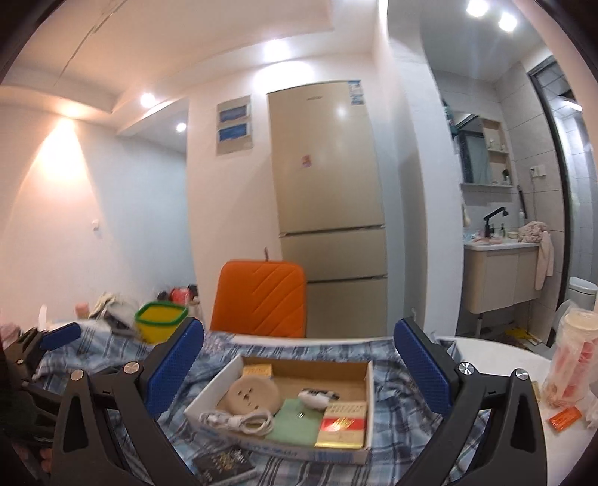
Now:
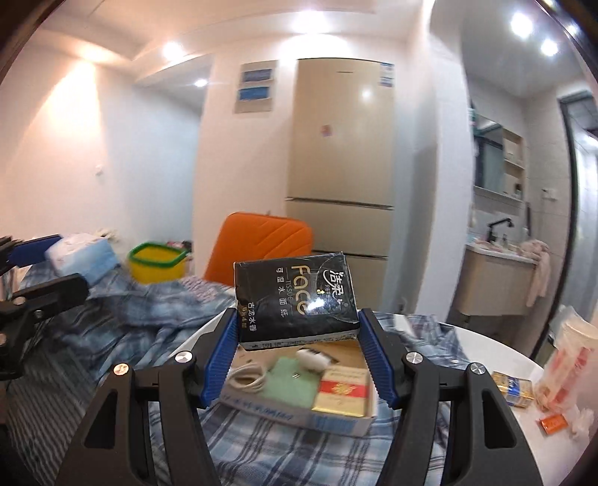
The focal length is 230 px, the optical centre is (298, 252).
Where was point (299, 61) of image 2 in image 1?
[268, 95]
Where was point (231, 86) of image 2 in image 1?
[210, 128]
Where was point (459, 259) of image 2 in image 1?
[460, 261]
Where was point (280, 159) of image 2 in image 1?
[268, 194]
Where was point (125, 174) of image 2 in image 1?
[121, 227]
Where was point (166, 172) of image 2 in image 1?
[161, 220]
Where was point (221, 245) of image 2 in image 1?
[221, 294]
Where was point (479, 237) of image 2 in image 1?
[477, 232]
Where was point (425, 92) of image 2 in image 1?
[397, 101]
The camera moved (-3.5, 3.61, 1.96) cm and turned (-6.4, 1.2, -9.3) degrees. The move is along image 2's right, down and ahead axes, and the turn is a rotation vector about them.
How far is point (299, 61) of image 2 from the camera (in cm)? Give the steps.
In image 1: (268, 95)
Lens distortion: too large to triangulate
Depth: about 94.1 cm
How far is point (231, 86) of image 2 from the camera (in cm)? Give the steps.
In image 1: (210, 128)
Lens distortion: too large to triangulate
Depth: about 151.2 cm
